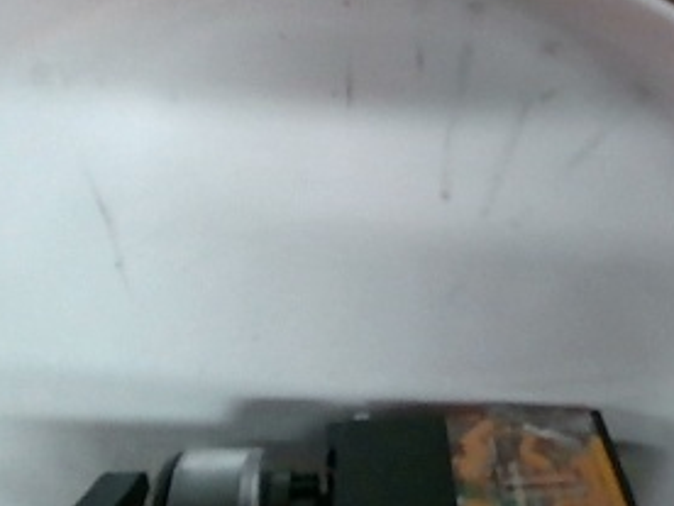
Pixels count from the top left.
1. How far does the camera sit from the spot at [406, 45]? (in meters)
0.130
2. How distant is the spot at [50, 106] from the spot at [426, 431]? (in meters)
0.073
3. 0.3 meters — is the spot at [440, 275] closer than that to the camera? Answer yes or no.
yes
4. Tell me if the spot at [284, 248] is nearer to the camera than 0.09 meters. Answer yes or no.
no
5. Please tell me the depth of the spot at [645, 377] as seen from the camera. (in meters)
0.145
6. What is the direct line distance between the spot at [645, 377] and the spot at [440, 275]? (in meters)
0.036
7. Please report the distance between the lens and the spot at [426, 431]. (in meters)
0.145
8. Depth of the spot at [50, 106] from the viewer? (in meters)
0.143
